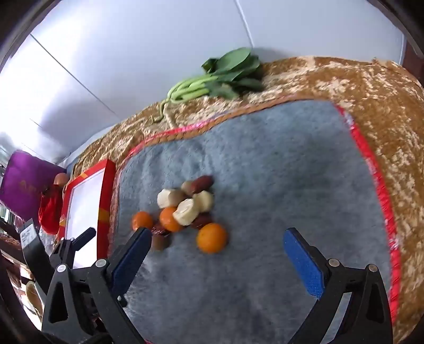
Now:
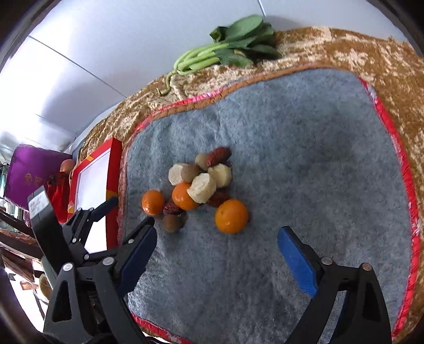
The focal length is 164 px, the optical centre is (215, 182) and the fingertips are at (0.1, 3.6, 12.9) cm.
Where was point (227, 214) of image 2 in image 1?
[208, 236]
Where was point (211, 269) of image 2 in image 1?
[193, 285]
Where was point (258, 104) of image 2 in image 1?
[240, 137]
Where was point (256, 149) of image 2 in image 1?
[236, 178]
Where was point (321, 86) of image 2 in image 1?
[299, 118]
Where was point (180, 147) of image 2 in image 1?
[168, 174]
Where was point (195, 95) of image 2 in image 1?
[185, 125]
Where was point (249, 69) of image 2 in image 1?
[235, 102]
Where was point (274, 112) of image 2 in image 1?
[254, 144]
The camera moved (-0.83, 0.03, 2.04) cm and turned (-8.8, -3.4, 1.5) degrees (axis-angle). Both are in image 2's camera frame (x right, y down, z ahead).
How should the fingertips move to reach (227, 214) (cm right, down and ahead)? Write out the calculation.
Same point in image 1: (208, 236)
Lens distortion: small
Without the rotation = (208, 236) rotated by (8.8, 3.4, -1.5) degrees = (219, 209)
Shift in x = 219 − 227 = -8 px, too small to triangulate
Depth by eye ≈ 15.2 cm
Right of the camera = (x − centre x) × depth ÷ focal length = (227 − 215) × 15.2 ÷ 164 = 1.1 cm
Down from the camera = (y − centre y) × depth ÷ focal length = (214 − 182) × 15.2 ÷ 164 = 3.0 cm
Offset = (right, down, depth) − fingertips = (1.1, 3.0, 15.2) − (0.1, 3.6, 12.9) = (1.0, -0.6, 2.3) cm
Would the fingertips close on that exact spot? no
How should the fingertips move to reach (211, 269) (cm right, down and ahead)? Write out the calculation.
Same point in image 1: (193, 285)
Lens distortion: too large to triangulate
Depth by eye ≈ 15.9 cm
Right of the camera ≈ -0.5 cm
Down from the camera ≈ 9.4 cm
Offset = (right, down, depth) − fingertips = (-0.5, 9.4, 15.9) − (0.1, 3.6, 12.9) = (-0.6, 5.8, 3.0) cm
Would the fingertips close on that exact spot? no
